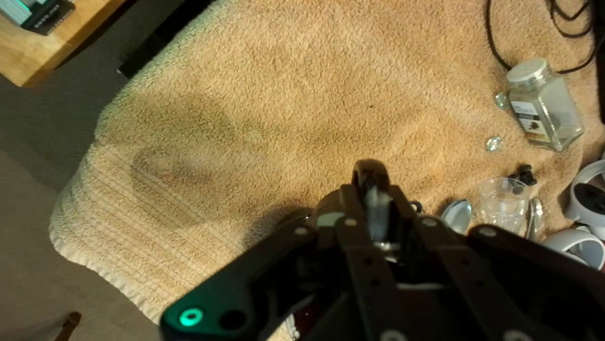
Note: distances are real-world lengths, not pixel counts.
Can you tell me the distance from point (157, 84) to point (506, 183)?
1.314 feet

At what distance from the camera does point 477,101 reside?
1.246 ft

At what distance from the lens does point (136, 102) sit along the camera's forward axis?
308mm

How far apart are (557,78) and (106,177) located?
0.46 m

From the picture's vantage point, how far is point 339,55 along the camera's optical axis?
33.9 cm

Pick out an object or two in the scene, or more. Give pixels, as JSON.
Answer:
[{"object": "clear jar", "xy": [546, 111]}]

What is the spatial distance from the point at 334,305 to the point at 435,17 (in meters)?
0.35

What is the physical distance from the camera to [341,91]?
13.71 inches

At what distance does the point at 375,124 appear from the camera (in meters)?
0.36

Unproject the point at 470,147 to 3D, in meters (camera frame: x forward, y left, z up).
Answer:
(0.401, -0.190, 0.029)

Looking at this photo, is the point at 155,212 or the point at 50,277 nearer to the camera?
the point at 155,212

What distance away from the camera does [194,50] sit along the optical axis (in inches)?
12.29

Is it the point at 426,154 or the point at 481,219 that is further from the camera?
the point at 481,219

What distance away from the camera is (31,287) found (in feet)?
3.33

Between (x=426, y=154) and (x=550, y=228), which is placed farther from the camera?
(x=550, y=228)

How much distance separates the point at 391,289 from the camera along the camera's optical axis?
8.6 cm

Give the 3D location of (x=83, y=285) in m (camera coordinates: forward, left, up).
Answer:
(1.052, 0.673, -0.344)

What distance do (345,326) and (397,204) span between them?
2.86 inches
